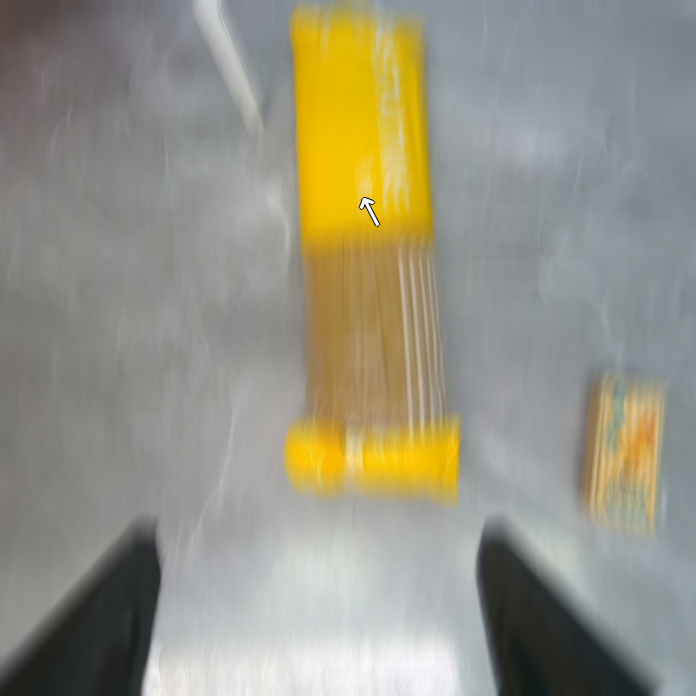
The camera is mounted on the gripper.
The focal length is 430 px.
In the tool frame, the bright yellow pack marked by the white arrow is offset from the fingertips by 2cm right, 3cm up and 18cm forward.
